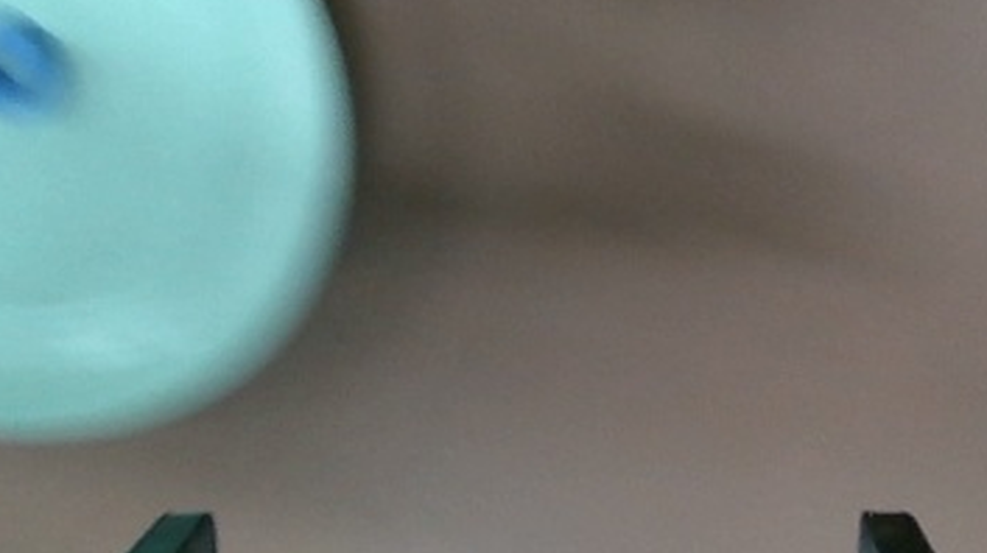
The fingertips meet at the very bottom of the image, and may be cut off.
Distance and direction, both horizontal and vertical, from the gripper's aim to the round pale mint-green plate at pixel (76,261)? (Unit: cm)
Left: 13.6 cm / up: 1.4 cm.
